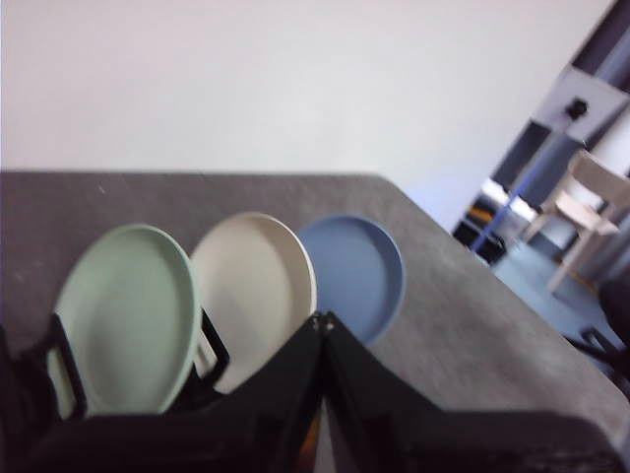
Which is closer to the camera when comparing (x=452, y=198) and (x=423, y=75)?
(x=423, y=75)

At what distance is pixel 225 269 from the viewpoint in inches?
21.58

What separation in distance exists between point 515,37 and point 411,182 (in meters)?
0.471

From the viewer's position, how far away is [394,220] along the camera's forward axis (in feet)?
3.459

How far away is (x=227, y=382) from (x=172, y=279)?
15.1 centimetres

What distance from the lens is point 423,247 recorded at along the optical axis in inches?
39.42

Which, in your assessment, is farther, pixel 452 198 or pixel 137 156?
pixel 452 198

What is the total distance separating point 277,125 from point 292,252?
505 millimetres

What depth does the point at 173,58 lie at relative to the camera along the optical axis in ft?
2.336

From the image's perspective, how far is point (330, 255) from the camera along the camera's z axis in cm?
63.2

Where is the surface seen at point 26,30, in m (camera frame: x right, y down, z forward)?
(-0.381, -0.266, 0.573)

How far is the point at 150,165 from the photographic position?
0.819 metres

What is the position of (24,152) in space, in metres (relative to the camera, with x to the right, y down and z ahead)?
(-0.449, -0.128, 0.676)

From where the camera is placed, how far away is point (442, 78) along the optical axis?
112.8 cm

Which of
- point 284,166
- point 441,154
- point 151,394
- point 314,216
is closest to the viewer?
point 151,394

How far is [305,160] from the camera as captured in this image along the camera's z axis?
105.0 centimetres

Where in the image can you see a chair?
[586, 202]

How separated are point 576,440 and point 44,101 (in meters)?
0.763
